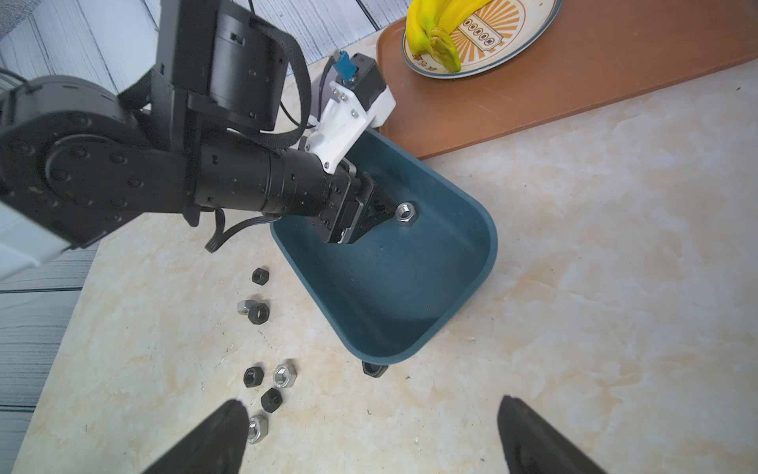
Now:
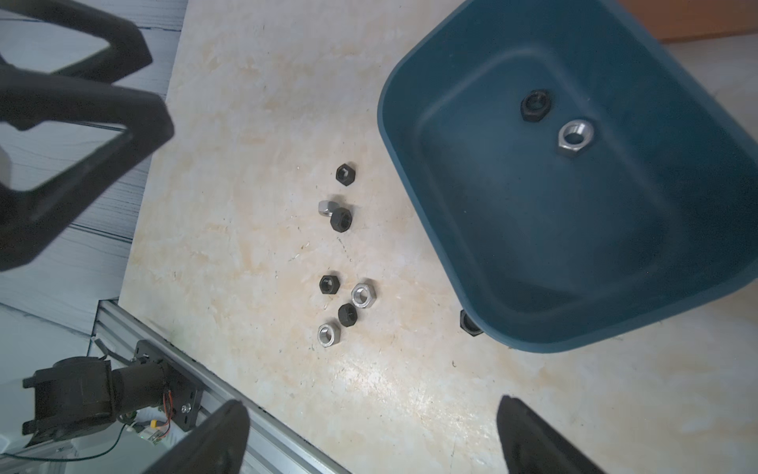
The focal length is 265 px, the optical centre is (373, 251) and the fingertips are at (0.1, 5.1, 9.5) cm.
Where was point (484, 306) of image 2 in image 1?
[372, 346]
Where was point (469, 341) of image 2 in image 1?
[376, 385]
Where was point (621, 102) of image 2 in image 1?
[419, 188]
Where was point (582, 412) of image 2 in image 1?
[469, 413]
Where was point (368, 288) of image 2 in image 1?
[287, 367]
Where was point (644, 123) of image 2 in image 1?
[431, 197]
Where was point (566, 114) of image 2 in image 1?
[398, 201]
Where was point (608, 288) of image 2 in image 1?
[454, 304]
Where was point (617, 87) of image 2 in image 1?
[412, 181]
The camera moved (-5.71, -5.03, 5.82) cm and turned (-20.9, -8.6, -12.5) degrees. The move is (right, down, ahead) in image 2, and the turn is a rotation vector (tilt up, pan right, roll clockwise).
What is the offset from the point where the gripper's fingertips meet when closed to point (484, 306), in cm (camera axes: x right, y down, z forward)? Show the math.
In image 1: (372, 346)
Lens distortion: small
Without the rotation = (372, 346) rotated by (20.9, 8.6, 12.5) degrees = (402, 248)
Parallax in x = 402 - 484 = -82 px
Pixels from centre = 402 - 373 = 29 px
Depth = (focal length · move right - pixels from centre · move ahead) / parallax = (265 · (-5.71) - 29 · 5.82) / (-82) = (-1513.15 - 168.78) / (-82) = -1681.93 / (-82) = 20.5 cm
Right of the camera ≈ 8.6 cm
Down from the camera ≈ 3.9 cm
Offset = (right, down, depth) - fingertips = (8.6, 3.9, 20.5) - (0.1, 5.1, 9.5) = (8.5, -1.2, 11.0) cm
Between the fingers? no
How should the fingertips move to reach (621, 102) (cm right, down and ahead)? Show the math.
In image 1: (419, 188)
Lens distortion: small
Without the rotation = (419, 188) rotated by (20.9, 8.6, 12.5) degrees = (501, 85)
Parallax in x = 501 - 621 = -120 px
Pixels from centre = 501 - 373 = 128 px
Depth = (focal length · move right - pixels from centre · move ahead) / parallax = (265 · (-5.71) - 128 · 5.82) / (-120) = (-1513.15 - 744.96) / (-120) = -2258.11 / (-120) = 18.8 cm
Right of the camera ≈ 17.6 cm
Down from the camera ≈ -9.9 cm
Offset = (right, down, depth) - fingertips = (17.6, -9.9, 18.8) - (0.1, 5.1, 9.5) = (17.5, -15.0, 9.3) cm
Between the fingers? no
